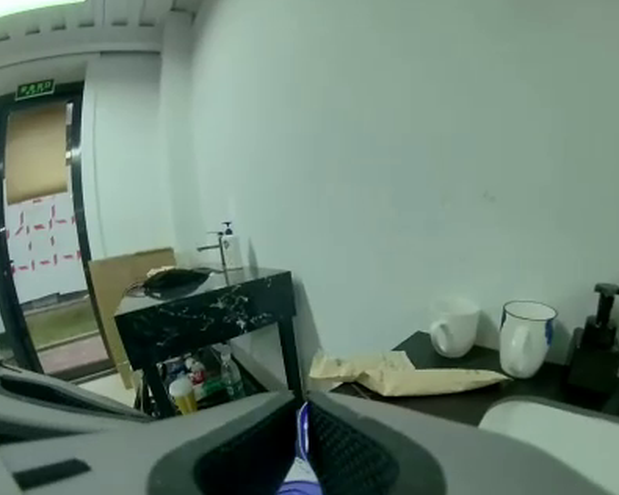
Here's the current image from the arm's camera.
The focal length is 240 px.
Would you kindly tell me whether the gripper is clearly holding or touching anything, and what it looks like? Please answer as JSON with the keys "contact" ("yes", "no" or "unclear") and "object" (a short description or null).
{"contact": "unclear", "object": "a purple-blue and white item visible between the fingers"}
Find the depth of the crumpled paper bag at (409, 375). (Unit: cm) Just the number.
26.5
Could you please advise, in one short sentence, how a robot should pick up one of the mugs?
Please grip it gently by the handle or rim and keep it upright, as it could break if dropped.
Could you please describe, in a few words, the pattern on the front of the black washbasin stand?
White, marble-like veining.
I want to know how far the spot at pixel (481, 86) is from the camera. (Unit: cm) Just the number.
28.6
